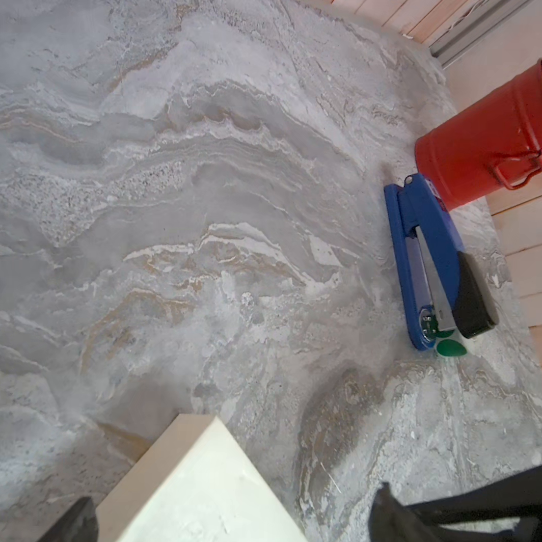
Measured sideways from the fingers, the position of the blue stapler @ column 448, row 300 is 18.5 centimetres right.
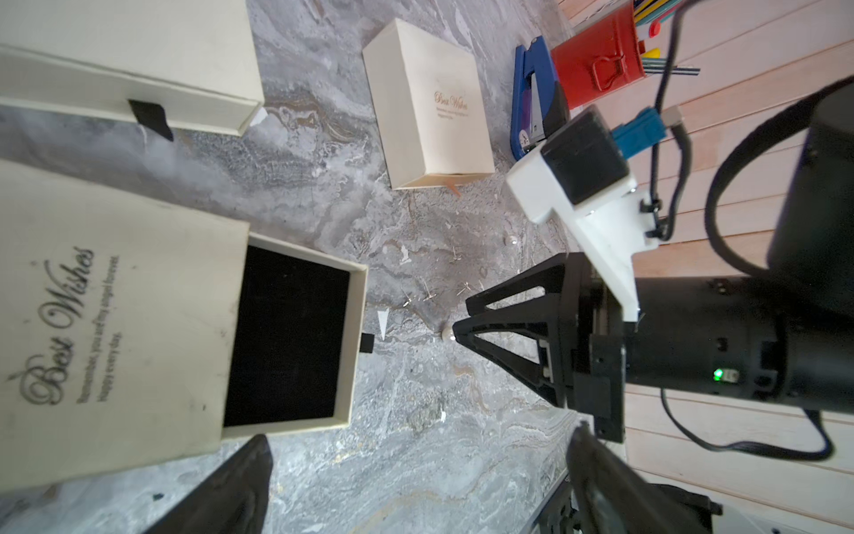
Measured sideways from the fingers, the position of the blue stapler is 14.0 centimetres right.
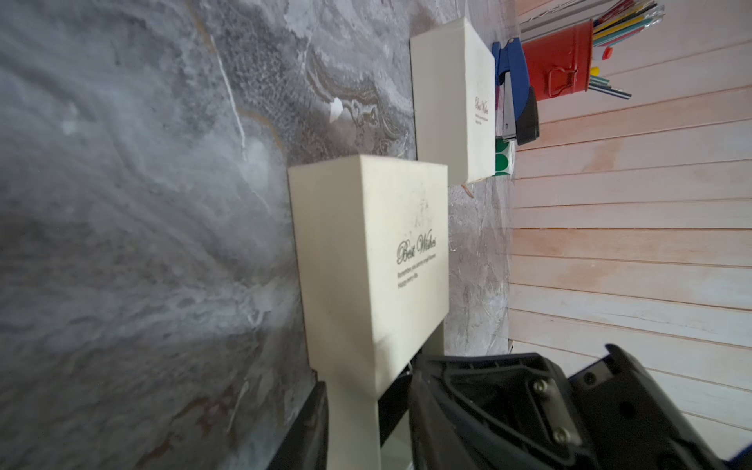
Measured sideways from the fingers, the position of the cream cardboard drawer box @ column 452, row 62 is 5.2 centimetres right.
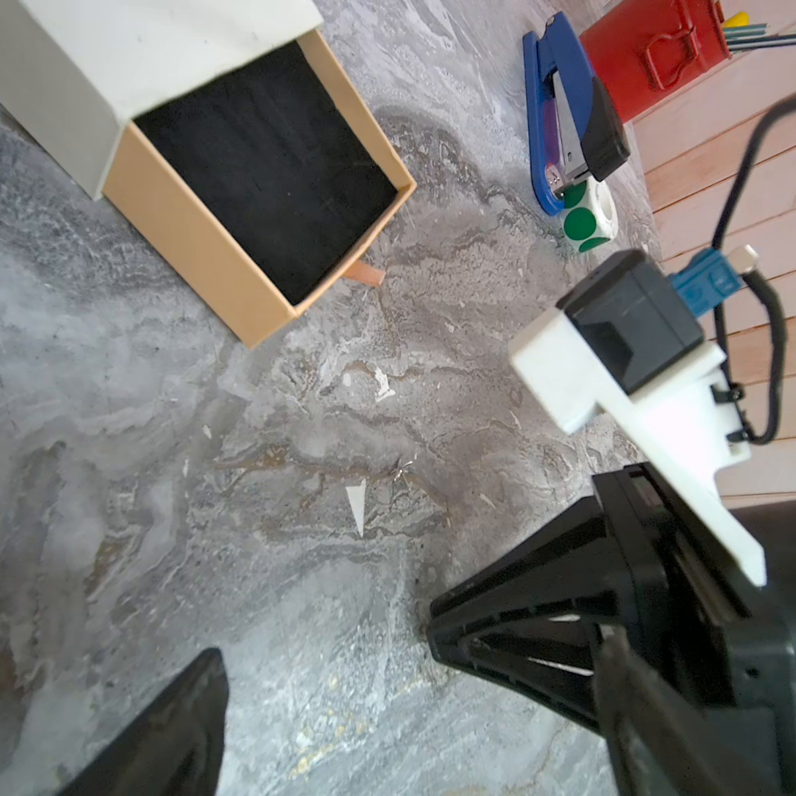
Measured sideways from the fingers, the position of the blue stapler is 12.0 centimetres right.
